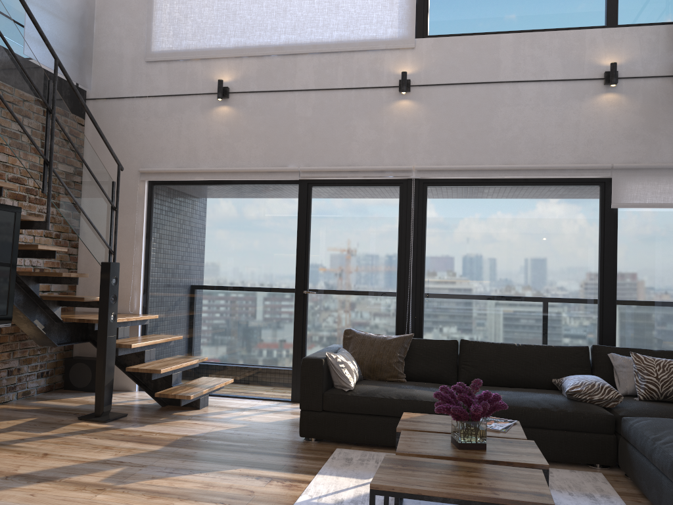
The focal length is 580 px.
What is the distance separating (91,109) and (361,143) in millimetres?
2778

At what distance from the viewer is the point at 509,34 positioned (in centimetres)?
503

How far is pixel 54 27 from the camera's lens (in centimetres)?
529

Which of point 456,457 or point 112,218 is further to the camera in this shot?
point 112,218

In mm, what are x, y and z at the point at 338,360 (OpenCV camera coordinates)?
(11, 688, 4071)

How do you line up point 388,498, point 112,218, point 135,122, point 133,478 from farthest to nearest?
point 135,122 > point 112,218 > point 133,478 > point 388,498

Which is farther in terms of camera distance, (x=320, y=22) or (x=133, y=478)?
(x=320, y=22)

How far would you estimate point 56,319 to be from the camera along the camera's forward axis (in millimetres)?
4770

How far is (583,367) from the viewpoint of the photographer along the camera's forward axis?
4.31 meters

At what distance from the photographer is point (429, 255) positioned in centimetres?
516

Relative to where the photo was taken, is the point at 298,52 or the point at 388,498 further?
the point at 298,52

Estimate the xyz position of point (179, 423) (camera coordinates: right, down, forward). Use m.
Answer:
(-1.19, 1.23, 4.40)

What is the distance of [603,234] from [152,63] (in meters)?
4.46

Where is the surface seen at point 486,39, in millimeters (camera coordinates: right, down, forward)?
(1300, -1926, 5066)

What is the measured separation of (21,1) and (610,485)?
455cm

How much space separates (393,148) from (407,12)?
1.22m

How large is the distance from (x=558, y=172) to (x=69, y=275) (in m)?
3.97

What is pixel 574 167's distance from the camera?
15.8 feet

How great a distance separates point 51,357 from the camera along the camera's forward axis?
545cm

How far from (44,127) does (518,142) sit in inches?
144

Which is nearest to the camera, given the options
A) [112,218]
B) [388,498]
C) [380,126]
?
[388,498]

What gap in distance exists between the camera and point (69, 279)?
4450 mm

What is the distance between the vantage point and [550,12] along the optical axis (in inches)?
198
